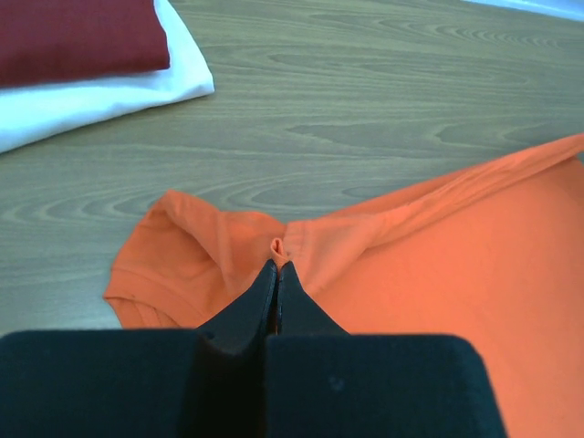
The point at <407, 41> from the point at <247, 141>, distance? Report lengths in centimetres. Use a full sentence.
Measured point to point, the point at <407, 41> and the point at <247, 141> are 28 cm apart.
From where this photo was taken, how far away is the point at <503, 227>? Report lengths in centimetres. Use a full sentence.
The point at <503, 227> sits 41 cm from the camera.
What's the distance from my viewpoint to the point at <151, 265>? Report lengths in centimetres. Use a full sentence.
The estimated depth of the point at <151, 265> from the camera is 29 cm.
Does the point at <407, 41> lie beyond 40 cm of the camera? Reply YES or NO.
YES
